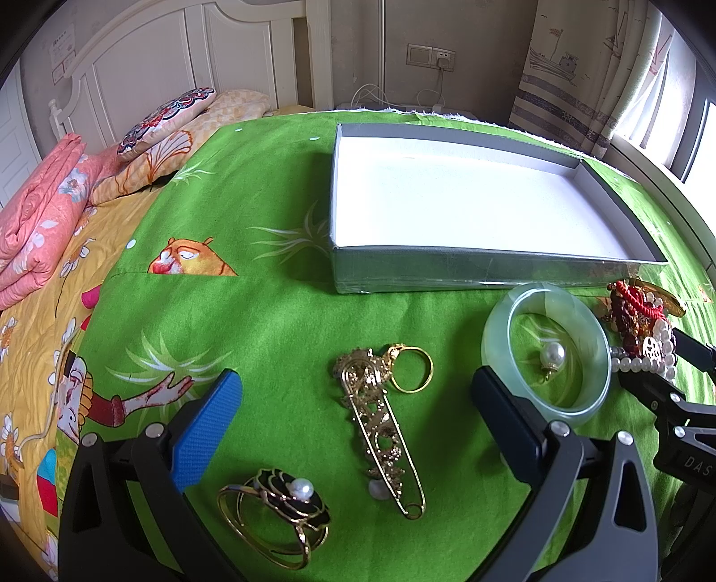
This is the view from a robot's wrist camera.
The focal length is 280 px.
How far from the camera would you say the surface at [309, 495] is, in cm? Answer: Depth: 7.5 cm.
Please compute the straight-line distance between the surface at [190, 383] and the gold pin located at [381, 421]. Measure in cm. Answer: I'd say 9.0 cm.
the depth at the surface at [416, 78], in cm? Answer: Around 74.9 cm.
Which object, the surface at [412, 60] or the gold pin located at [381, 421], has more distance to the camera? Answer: The surface at [412, 60] is deeper.
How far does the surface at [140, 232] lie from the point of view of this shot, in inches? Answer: Around 7.0 in.
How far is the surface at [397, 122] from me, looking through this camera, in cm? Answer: The depth is 29.7 cm.
